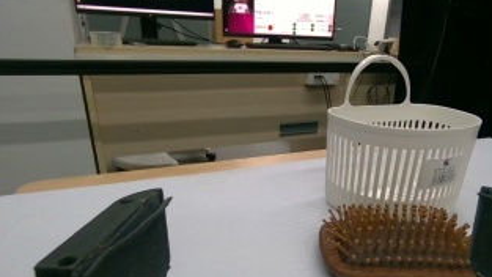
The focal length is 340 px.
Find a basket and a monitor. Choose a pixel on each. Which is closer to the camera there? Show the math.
Basket: at (400, 145), depth ~ 30.0 cm
Monitor: at (272, 16), depth ~ 173.2 cm
Compare the depths: 30.0 < 173.2
Closer: basket
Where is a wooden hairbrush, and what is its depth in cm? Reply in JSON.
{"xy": [403, 246], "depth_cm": 26.2}
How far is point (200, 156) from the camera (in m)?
1.990
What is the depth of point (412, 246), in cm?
26.3
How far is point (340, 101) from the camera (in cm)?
168.9
